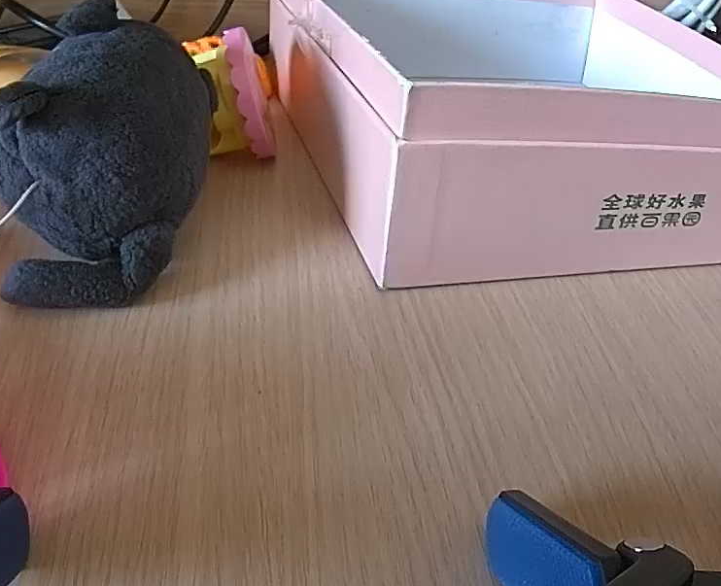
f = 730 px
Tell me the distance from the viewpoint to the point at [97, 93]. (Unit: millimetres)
Approximately 199 mm.
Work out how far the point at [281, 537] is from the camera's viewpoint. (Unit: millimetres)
Approximately 156 mm.
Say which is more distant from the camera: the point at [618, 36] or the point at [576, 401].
The point at [618, 36].
